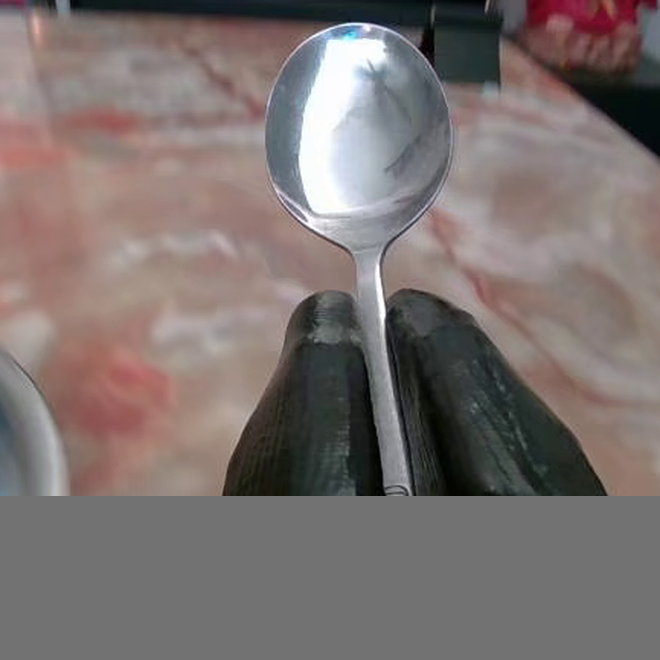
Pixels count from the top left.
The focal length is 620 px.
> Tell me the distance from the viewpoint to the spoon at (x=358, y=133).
~5.1 inches.
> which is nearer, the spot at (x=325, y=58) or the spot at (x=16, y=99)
The spot at (x=325, y=58).
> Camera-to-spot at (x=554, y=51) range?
~51.6 inches.
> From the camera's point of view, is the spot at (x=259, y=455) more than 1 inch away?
Yes.
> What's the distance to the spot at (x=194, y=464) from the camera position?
~7.8 inches.
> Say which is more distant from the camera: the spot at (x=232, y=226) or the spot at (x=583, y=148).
The spot at (x=583, y=148).
